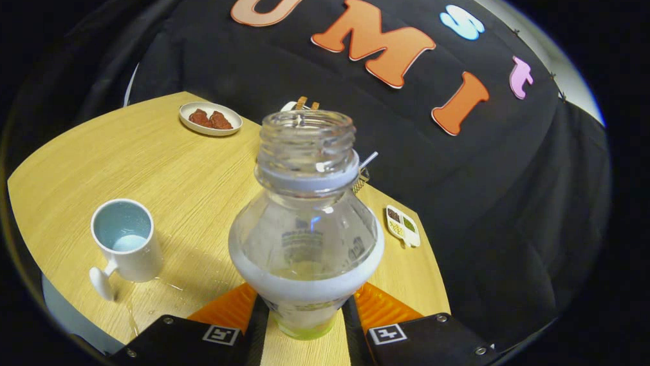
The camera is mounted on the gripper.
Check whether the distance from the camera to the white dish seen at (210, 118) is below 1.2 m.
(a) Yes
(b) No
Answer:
(a)
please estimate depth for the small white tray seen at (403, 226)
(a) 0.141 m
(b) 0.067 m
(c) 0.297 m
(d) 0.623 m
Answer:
(d)
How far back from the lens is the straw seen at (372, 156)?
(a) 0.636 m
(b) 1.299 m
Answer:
(a)
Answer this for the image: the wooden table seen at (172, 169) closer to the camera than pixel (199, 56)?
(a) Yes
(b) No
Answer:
(a)
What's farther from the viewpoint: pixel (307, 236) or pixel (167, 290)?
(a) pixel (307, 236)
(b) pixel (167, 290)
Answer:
(b)
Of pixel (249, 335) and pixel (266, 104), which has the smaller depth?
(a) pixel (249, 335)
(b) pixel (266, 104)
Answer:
(a)
